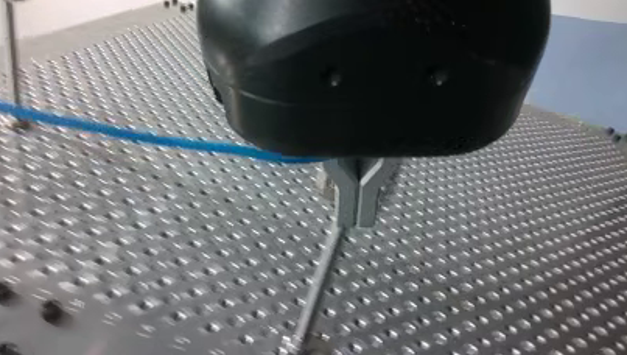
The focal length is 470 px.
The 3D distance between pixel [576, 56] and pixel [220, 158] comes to 922 mm.
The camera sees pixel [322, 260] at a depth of 234 mm.
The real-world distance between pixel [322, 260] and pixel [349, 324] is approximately 78 mm.
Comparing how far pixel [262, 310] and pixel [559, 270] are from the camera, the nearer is pixel [262, 310].
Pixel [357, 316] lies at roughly 297 mm from the camera.
